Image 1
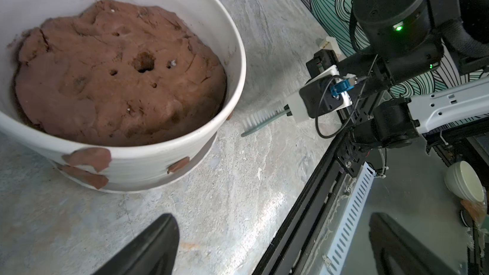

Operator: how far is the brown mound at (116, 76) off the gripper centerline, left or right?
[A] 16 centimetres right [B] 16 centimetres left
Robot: [B]
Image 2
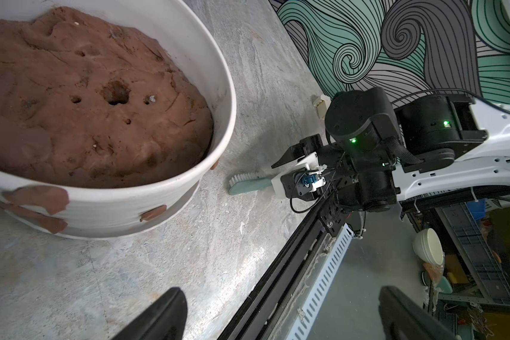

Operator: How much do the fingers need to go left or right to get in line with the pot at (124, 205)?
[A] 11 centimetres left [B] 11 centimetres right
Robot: [A]
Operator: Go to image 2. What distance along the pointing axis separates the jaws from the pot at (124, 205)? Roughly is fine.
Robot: 5 centimetres.
